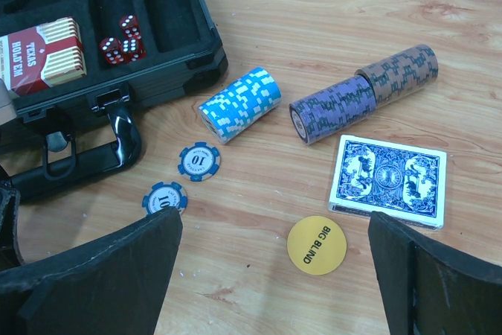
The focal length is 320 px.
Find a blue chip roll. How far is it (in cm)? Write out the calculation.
Position in the image: (251, 97)
Edge pixels: (228, 86), (254, 122)
Apparent span = √((254 − 228)² + (122 − 86)²) = 44 px
Actual span ≈ 3.8 cm
Depth = focal length × actual span / apparent span = 320 × 3.8 / 44 = 27.6 cm
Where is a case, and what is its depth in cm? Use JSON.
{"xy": [95, 100], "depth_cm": 27.1}
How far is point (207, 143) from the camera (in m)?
0.304
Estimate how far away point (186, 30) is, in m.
0.307
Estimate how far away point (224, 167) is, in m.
0.293
